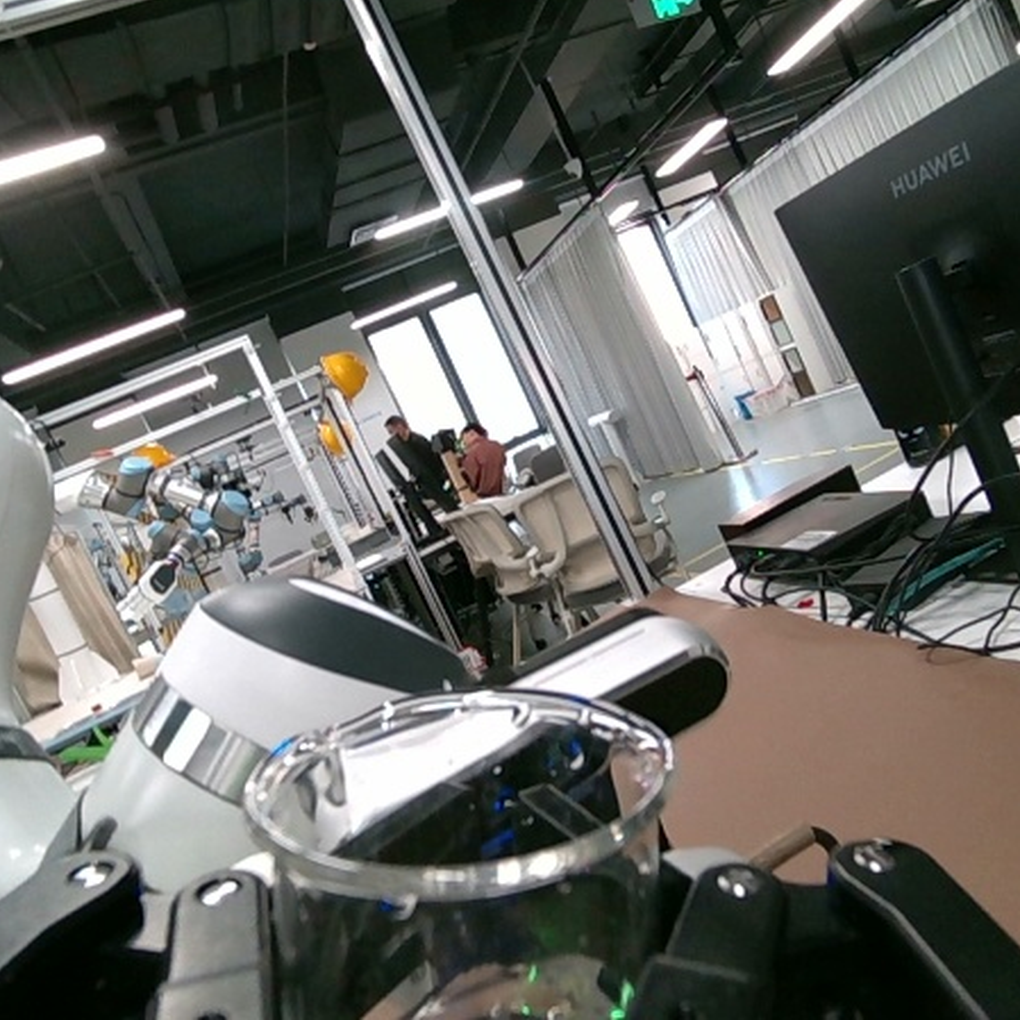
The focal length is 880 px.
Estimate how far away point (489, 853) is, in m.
0.125
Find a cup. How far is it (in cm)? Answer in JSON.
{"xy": [460, 839], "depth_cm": 12.5}
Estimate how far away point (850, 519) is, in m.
1.152
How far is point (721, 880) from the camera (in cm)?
11.2
